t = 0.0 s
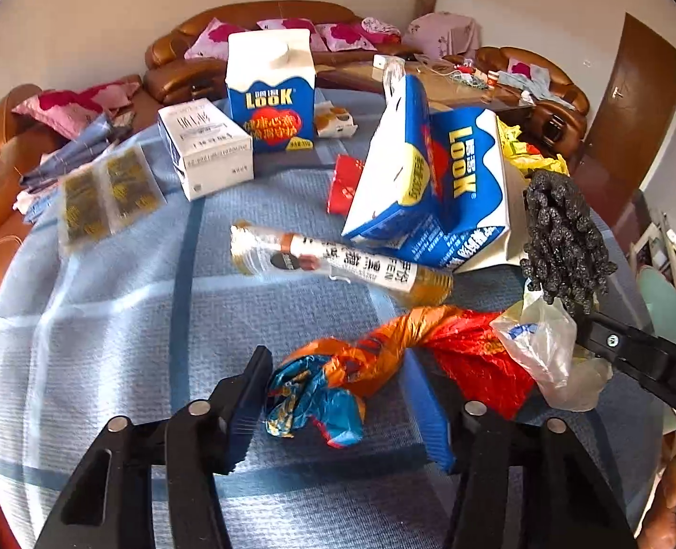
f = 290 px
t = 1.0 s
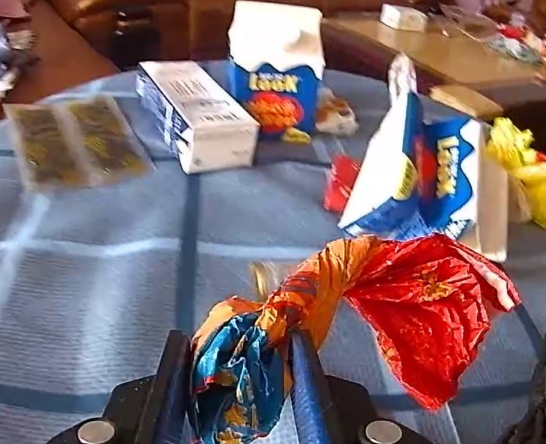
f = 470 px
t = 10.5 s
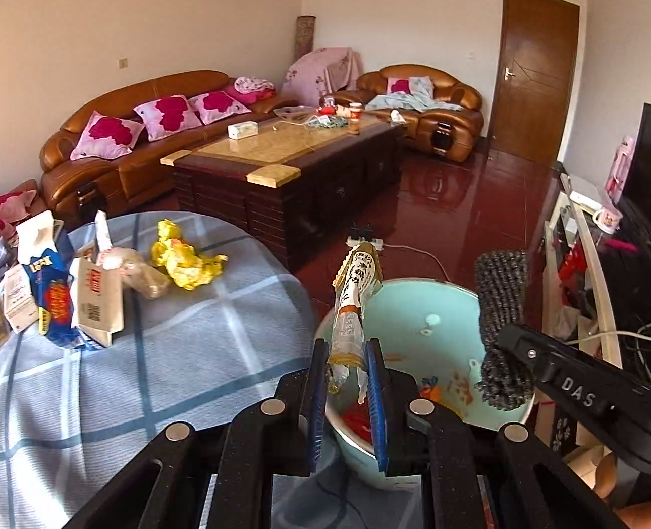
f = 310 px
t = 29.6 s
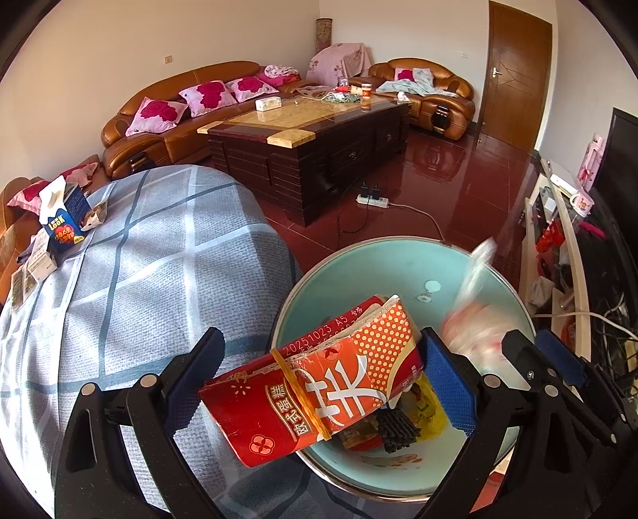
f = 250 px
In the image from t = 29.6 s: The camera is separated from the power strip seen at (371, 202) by 124 cm.
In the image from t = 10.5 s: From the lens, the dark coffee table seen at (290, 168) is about 109 cm away.
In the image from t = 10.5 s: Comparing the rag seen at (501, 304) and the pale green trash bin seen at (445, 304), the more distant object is the pale green trash bin.
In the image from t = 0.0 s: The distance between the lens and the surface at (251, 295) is 15 cm.
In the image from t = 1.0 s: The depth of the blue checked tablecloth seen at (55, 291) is 23 cm.
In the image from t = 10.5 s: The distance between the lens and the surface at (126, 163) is 159 cm.
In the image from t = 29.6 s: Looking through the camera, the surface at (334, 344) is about 9 cm away.
